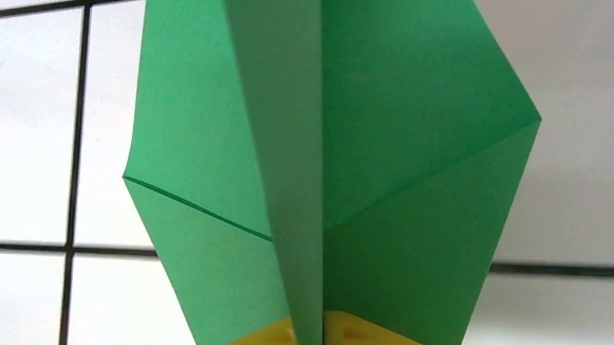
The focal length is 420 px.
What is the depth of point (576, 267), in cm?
11.8
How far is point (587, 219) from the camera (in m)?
0.118
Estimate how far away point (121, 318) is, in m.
0.152
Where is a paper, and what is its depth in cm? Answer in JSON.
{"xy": [336, 122], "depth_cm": 8.2}
